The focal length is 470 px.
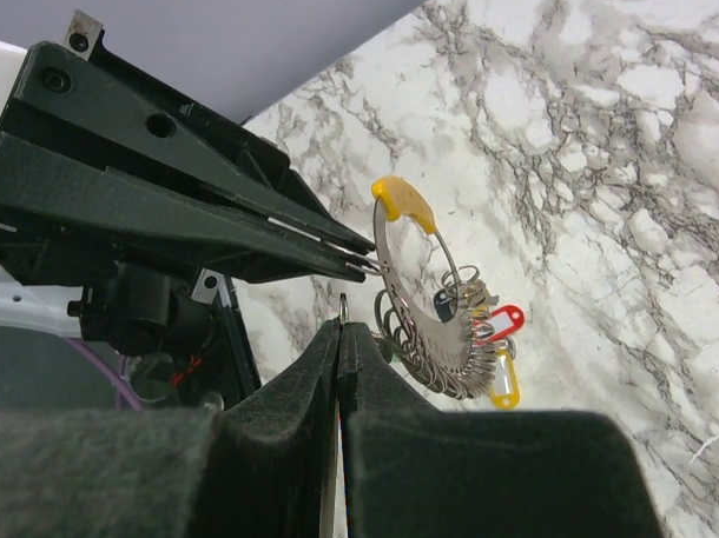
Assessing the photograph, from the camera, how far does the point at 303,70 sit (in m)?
0.62

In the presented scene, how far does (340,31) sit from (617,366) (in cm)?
50.6

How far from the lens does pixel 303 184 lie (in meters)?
0.20

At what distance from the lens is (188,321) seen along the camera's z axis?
45.7cm

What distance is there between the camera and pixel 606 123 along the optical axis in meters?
0.41

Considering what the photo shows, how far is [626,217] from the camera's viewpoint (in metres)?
0.38

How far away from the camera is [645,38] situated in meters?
0.43

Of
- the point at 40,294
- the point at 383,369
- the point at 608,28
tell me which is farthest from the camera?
the point at 608,28

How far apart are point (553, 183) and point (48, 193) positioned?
0.39 meters

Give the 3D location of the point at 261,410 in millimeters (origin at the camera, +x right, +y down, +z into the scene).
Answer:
(-16, 24, 77)

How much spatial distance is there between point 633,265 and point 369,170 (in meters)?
0.27

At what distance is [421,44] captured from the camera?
536 mm

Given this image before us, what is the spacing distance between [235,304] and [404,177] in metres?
0.23

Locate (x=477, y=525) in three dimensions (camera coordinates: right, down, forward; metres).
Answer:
(0.008, 0.016, 0.029)

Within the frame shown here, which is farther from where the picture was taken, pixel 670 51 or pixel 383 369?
pixel 670 51

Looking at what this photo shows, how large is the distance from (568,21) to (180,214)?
18.96 inches

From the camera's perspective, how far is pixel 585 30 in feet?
1.50

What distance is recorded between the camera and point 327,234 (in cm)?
14.9

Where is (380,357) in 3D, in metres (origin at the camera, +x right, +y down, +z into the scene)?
(0.005, 0.021, 0.109)

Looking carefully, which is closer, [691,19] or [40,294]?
[40,294]

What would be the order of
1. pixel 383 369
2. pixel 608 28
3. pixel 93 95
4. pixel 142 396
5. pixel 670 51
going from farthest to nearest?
pixel 142 396, pixel 608 28, pixel 670 51, pixel 93 95, pixel 383 369

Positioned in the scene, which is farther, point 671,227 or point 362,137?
point 362,137

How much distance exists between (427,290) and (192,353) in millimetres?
252
